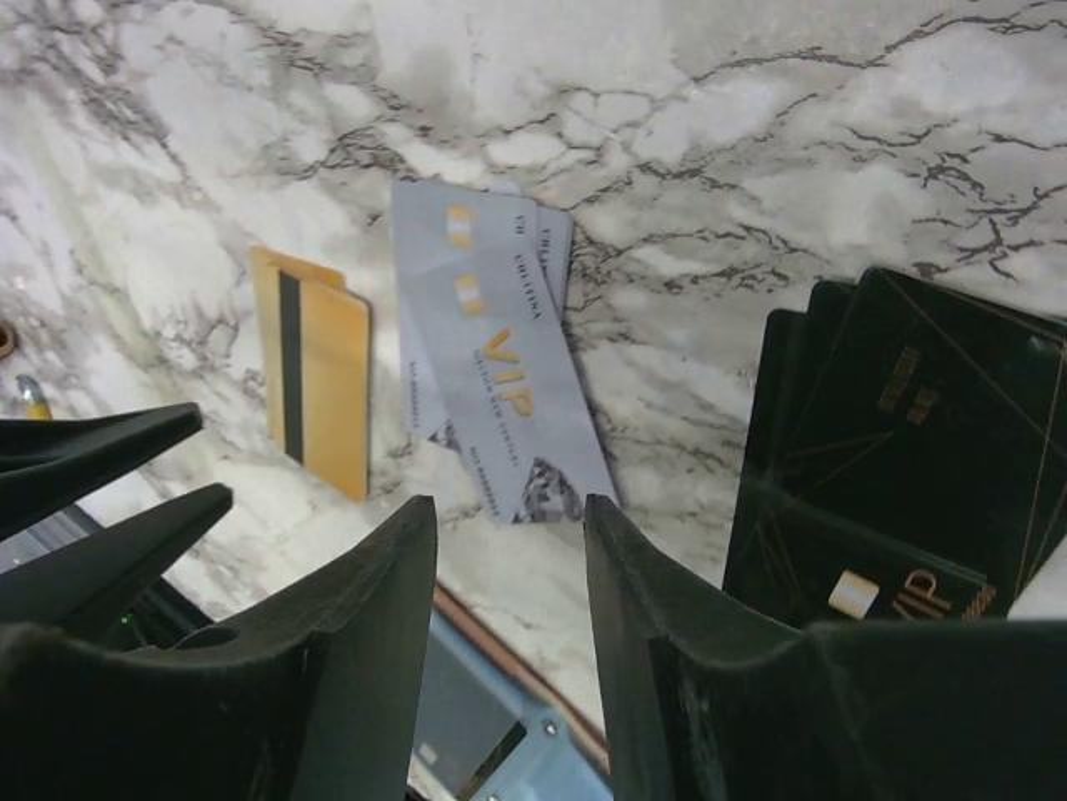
### The gold card at (312, 324) is the target. Which way does the grey card at (484, 312) have to move in the image to reach it, right or left?
Left.

### left or right: which way should the black card at (927, 441) move to be centred horizontally in the shot?
Left.

### The gold card at (312, 324) is staying where it is; to get the black card at (927, 441) there, must it go farther from the camera or closer to it?
Farther.

### Which vertical direction in the frame gets the grey card at (484, 312) over to the black card at (927, 441)?
Down.

